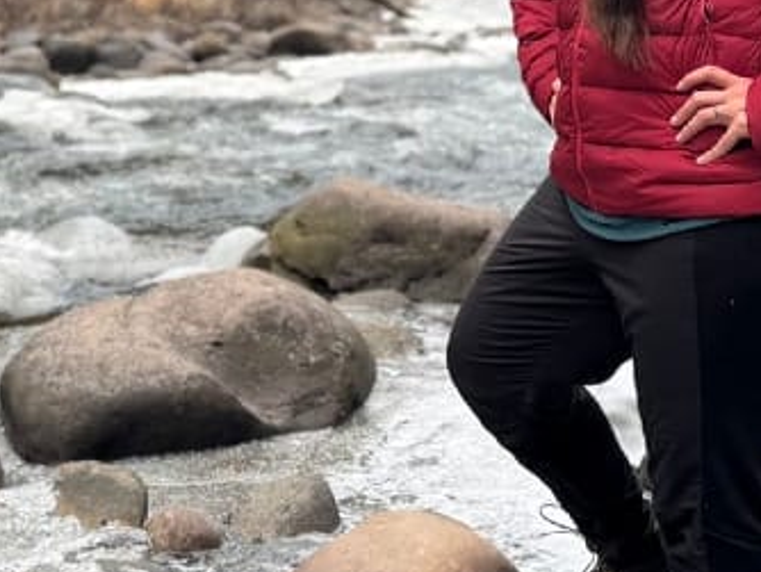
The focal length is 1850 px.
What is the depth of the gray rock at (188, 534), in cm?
425.4
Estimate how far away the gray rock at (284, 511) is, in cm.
438.7
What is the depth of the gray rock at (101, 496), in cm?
451.6
